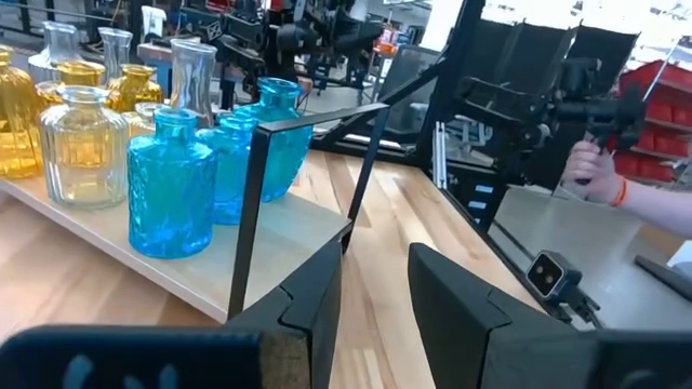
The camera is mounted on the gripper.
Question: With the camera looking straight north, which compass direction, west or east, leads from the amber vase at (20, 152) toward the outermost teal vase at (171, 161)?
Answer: East

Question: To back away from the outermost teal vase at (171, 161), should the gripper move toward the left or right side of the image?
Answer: Right

